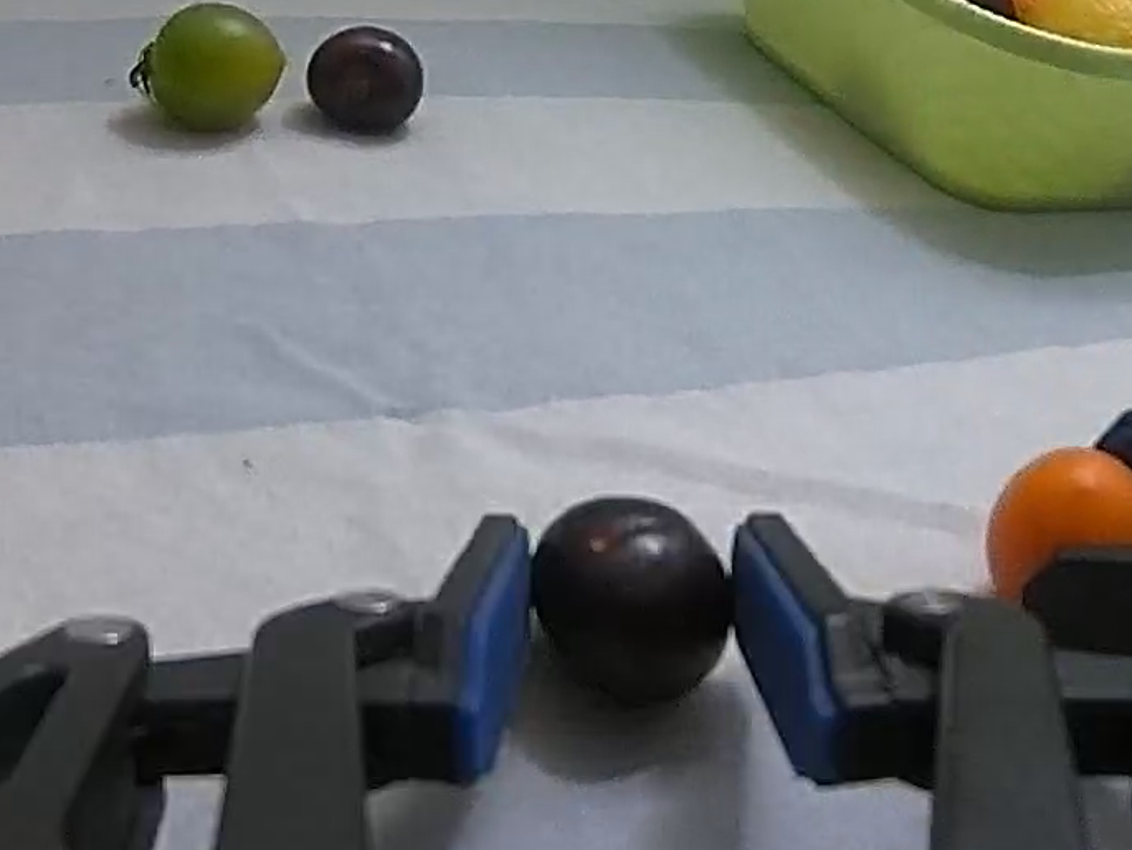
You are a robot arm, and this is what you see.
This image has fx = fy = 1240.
> Tapping the dark plum on its right side as the camera sees it: will that move the dark plum away from the green fruit at column 217, row 62?
no
> Facing the camera, which way do I nudge the dark plum so it gets nearer the green fruit at column 217, row 62, my right or left?
right
> Treating the picture as a map oriented with south at the top, which is further south: the dark plum or the green fruit at column 217, row 62?
the green fruit
